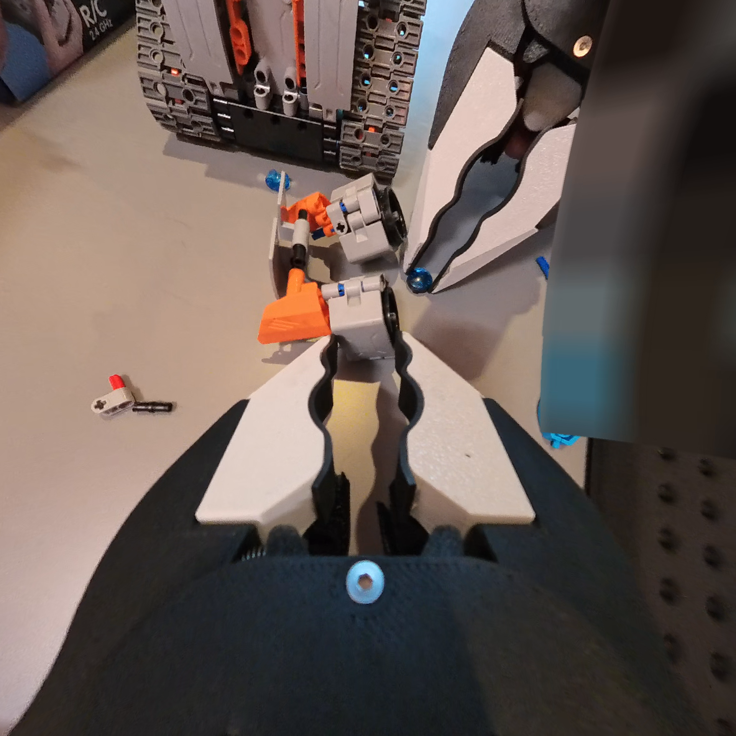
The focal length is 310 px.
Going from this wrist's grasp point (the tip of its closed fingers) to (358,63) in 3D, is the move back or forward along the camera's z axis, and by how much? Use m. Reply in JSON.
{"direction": "forward", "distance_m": 0.021}

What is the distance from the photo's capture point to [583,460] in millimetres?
176

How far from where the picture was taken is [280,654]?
4.2cm

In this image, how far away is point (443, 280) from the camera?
0.603ft

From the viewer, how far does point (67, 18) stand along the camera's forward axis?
205mm

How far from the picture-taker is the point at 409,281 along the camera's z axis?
193 mm

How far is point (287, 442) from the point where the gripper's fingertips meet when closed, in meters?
0.08

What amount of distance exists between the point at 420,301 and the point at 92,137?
0.24 m

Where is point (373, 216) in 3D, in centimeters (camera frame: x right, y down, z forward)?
(0.3, -7.5, 15.3)

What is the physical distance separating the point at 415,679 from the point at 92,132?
0.32 metres

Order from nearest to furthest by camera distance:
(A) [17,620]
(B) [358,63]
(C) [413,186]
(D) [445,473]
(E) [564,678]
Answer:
(E) [564,678] → (D) [445,473] → (A) [17,620] → (B) [358,63] → (C) [413,186]

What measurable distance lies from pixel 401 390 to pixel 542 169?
0.407 ft

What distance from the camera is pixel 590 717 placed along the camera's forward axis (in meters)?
0.04

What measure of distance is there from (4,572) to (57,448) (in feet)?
0.16

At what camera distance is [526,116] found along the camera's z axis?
157 millimetres

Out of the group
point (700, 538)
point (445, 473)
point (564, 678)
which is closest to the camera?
point (564, 678)

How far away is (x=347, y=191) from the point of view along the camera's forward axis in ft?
0.52

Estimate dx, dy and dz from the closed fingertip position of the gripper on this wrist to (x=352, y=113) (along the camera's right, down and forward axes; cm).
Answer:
(-0.9, -13.4, 2.9)

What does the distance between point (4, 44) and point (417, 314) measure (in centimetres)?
29.3

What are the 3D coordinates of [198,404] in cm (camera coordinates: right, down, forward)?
(-8.7, 1.9, 15.8)

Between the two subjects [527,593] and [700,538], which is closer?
[527,593]

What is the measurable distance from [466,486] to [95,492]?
16.4cm

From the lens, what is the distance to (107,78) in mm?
220

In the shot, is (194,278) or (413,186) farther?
(413,186)

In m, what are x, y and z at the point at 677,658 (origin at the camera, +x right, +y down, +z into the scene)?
(0.132, 0.124, 0.132)

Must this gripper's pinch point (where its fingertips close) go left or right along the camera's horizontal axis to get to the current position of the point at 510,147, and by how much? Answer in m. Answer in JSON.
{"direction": "right", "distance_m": 0.084}

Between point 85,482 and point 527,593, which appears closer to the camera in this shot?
point 527,593
